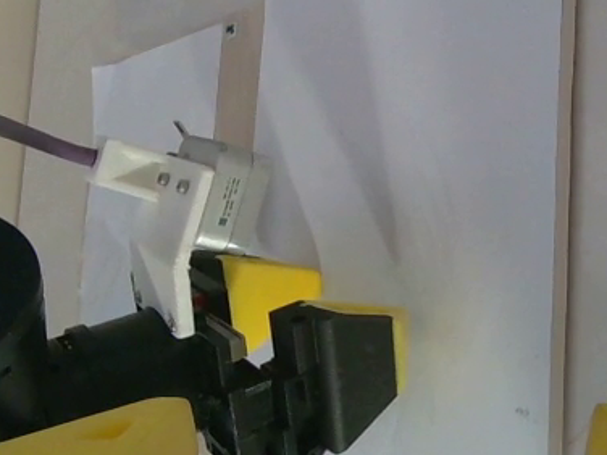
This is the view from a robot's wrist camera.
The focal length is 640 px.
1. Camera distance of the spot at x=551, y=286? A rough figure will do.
About 25 cm
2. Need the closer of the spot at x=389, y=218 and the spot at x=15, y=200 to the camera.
The spot at x=389, y=218
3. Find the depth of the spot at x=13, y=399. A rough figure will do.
About 20 cm
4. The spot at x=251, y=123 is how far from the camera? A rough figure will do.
About 43 cm
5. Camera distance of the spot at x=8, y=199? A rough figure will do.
About 83 cm
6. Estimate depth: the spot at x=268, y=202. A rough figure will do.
About 41 cm
